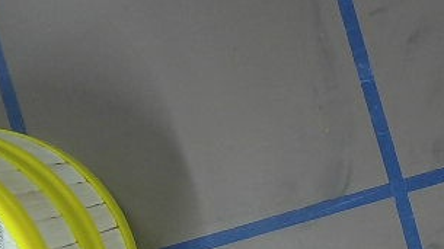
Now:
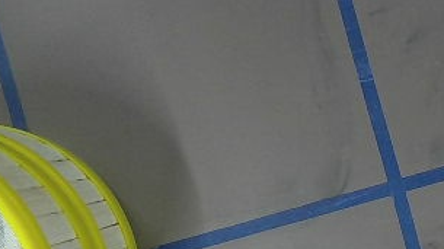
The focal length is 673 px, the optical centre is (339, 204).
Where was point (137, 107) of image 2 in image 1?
[136, 109]
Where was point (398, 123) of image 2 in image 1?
[399, 123]
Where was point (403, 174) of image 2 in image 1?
[405, 174]
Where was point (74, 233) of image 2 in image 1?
[74, 237]
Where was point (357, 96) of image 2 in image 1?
[358, 97]
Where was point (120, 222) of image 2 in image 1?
[119, 225]
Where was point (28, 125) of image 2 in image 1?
[26, 128]
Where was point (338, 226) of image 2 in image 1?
[339, 227]
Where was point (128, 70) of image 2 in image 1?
[127, 72]
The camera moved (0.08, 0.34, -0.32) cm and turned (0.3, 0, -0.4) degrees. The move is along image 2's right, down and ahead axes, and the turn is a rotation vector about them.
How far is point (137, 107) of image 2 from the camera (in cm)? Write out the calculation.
Same point in image 1: (136, 109)
Lens distortion: small
Corrected for the turn = (136, 109) rotated by (-0.3, 0, 0.4) degrees = (137, 111)
Parallax in y = 111 − 107 = 4 px, too small to triangulate
Depth by eye ≈ 46.7 cm
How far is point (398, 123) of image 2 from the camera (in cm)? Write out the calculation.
Same point in image 1: (399, 123)
Lens distortion: small
Corrected for the turn = (399, 123) rotated by (-0.3, 0, 0.4) degrees = (400, 127)
Parallax in y = 127 − 123 = 4 px, too small to triangulate
Depth by eye ≈ 46.6 cm
